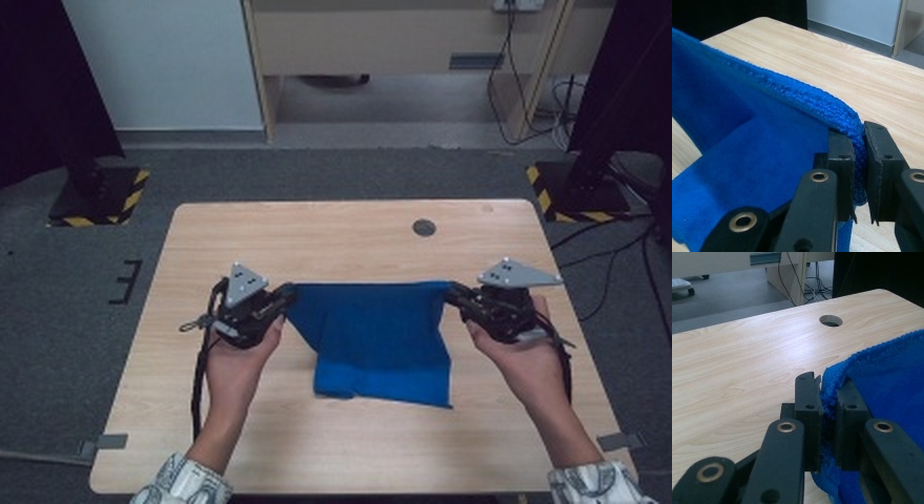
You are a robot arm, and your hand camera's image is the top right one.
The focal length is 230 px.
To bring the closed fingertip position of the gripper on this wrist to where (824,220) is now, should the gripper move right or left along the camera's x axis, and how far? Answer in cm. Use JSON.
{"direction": "left", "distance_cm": 2.1}

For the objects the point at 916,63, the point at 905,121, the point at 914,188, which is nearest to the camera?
the point at 914,188

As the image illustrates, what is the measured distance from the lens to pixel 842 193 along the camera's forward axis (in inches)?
3.01

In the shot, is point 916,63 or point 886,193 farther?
point 916,63

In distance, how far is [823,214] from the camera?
5.4 cm

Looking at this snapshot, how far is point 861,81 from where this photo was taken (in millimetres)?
414

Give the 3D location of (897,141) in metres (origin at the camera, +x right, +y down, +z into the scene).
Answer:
(0.142, 0.022, 0.309)

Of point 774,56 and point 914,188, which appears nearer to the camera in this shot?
point 914,188

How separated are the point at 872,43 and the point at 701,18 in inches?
41.61

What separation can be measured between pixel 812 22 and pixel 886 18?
646 millimetres

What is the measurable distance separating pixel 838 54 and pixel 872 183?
1.463 feet

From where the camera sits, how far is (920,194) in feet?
0.182

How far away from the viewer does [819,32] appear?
1.810 meters

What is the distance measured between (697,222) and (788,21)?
5.013 ft

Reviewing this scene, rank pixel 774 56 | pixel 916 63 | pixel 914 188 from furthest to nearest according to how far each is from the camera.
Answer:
1. pixel 916 63
2. pixel 774 56
3. pixel 914 188

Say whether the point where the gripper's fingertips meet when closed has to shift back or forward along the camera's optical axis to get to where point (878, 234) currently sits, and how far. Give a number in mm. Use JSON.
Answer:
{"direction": "forward", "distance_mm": 120}

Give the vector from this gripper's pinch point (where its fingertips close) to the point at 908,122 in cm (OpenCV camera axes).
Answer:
(14.4, -1.4, 22.2)

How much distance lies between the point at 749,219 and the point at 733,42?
1.871 feet

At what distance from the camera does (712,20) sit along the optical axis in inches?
48.18

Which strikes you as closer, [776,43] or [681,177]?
[681,177]

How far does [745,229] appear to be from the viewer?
5.5cm

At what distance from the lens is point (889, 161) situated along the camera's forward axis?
0.071 metres

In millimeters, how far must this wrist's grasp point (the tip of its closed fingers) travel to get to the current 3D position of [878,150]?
32

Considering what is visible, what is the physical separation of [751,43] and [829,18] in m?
1.347

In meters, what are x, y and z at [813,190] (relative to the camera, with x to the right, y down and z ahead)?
(0.004, 0.018, 0.063)

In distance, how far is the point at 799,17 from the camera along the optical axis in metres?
1.597

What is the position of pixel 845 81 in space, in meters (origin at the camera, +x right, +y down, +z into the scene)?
(0.090, -0.084, 0.419)
